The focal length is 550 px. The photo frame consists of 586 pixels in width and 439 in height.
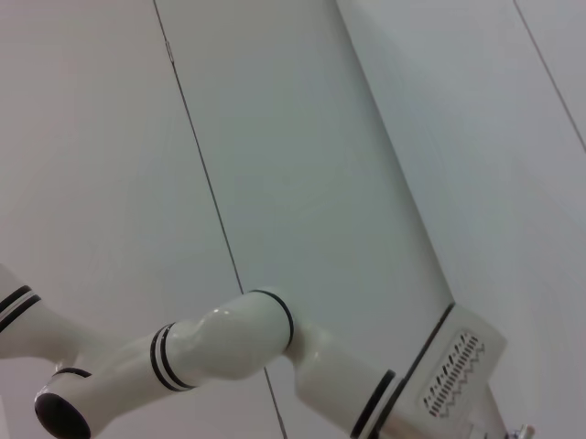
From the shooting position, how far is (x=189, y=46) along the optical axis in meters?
1.042

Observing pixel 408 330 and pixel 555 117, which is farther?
pixel 408 330

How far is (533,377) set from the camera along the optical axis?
0.873 metres

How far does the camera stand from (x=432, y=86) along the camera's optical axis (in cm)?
95.5

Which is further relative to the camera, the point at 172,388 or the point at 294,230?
the point at 294,230

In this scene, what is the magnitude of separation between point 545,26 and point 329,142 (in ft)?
1.432

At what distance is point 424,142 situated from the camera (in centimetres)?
100.5

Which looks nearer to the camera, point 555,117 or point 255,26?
point 555,117

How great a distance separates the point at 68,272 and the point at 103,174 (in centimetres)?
17.3

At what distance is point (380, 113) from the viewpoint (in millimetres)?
1113

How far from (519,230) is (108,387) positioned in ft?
2.032

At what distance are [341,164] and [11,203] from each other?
0.571 m

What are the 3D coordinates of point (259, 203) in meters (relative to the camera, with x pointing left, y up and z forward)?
(0.071, 0.032, 0.996)

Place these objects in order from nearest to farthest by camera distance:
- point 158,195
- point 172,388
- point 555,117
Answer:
1. point 172,388
2. point 555,117
3. point 158,195

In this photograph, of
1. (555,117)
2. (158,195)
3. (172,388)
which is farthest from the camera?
(158,195)

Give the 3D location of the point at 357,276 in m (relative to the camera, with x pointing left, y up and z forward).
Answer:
(-0.106, -0.101, 1.005)

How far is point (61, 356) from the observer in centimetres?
53.0

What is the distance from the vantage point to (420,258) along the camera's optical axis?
104.5cm

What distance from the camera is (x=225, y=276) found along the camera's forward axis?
94.6 centimetres

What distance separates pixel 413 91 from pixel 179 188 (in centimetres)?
45.3

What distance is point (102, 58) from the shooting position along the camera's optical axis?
99.5 cm

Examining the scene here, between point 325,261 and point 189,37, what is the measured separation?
19.27 inches

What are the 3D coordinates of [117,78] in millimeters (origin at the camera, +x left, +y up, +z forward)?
(322, 254, 992)
